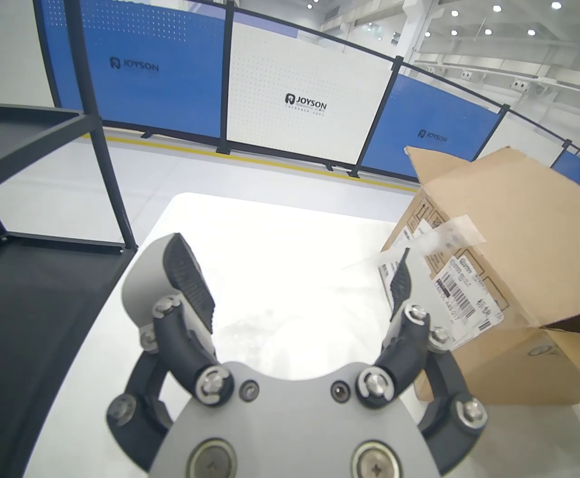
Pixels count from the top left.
Prompt: If you measured from the camera, would pixel (374, 141) or pixel (275, 274) be closer?
Response: pixel (275, 274)

Prompt: So how far away from us is pixel (234, 14) in this picture? Answer in m.
Response: 1.60 metres

Prompt: Checking: how far is pixel (194, 72) from my camera right now? Answer in m.
Response: 1.82 metres

Prompt: State how much farther from the camera pixel (194, 21) is than pixel (314, 337). Answer in m.
Response: 1.32 metres

Prompt: Based on this photo, what's the distance between pixel (234, 14) and pixel (374, 141)? Answer in m.
Response: 1.75 metres

Prompt: Camera distance of pixel (274, 141)? Answer in m.
Response: 2.30 metres

